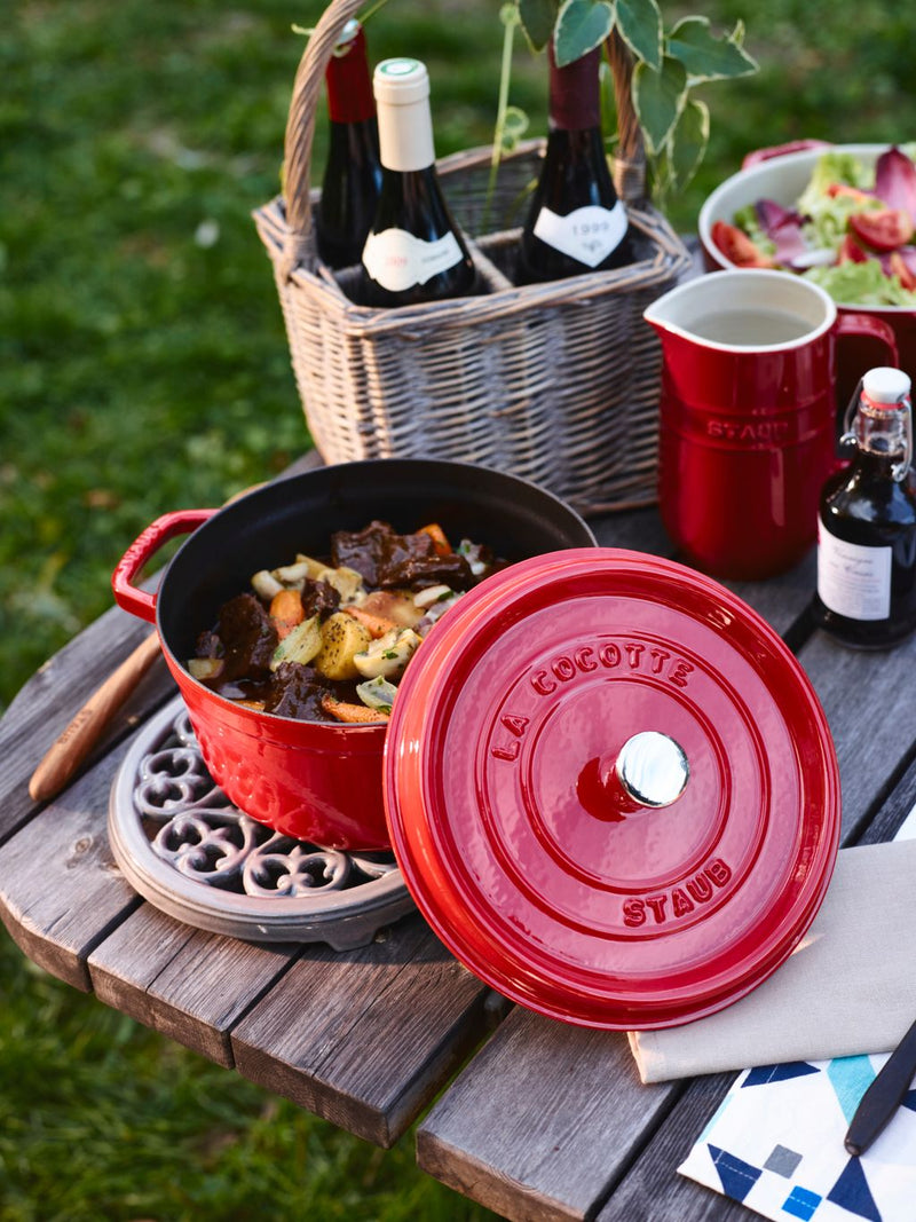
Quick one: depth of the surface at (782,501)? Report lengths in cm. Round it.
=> Roughly 125 cm from the viewpoint.
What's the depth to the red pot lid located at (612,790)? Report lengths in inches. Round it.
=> 40 in from the camera.
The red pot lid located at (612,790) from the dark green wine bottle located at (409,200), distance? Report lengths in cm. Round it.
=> Estimated: 47 cm.
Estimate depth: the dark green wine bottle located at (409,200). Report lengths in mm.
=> The dark green wine bottle located at (409,200) sits about 1297 mm away.
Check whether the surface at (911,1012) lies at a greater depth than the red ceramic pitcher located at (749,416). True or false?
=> False
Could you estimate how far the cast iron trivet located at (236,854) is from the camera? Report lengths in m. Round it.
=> About 1.13 m from the camera.
